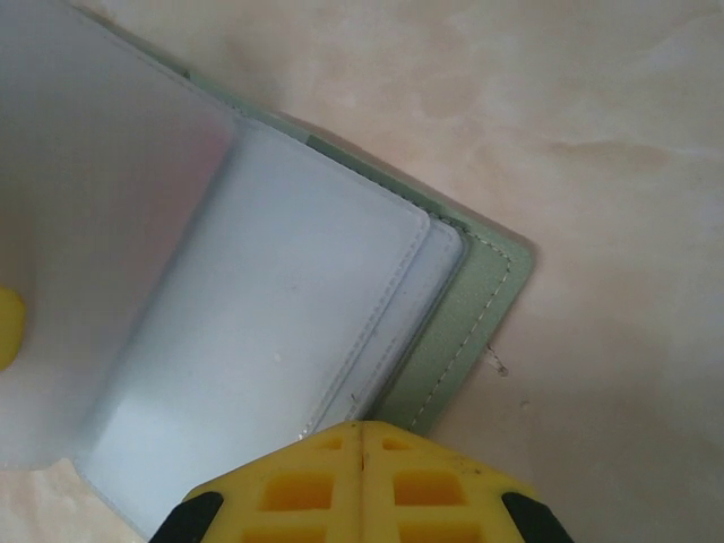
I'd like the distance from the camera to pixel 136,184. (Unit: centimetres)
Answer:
Pixel 136,184 sits about 9.9 centimetres away.
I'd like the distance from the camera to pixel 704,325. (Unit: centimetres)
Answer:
Pixel 704,325 sits about 8.0 centimetres away.
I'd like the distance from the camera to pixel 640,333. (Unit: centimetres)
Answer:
Pixel 640,333 sits about 8.3 centimetres away.
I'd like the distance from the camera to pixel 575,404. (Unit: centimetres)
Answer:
Pixel 575,404 sits about 8.6 centimetres away.
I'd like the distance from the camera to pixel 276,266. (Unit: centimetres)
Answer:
Pixel 276,266 sits about 10.1 centimetres away.
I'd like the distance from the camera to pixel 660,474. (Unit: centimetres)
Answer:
Pixel 660,474 sits about 8.0 centimetres away.
